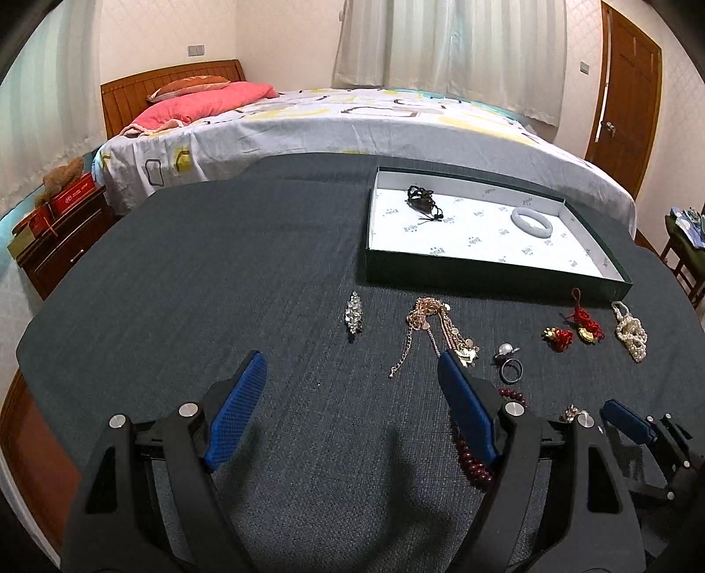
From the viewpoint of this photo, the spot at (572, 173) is 18.0 inches away.
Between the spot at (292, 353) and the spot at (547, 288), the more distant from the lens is the spot at (547, 288).
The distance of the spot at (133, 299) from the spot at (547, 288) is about 16.4 inches.
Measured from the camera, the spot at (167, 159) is 26.3 inches away.
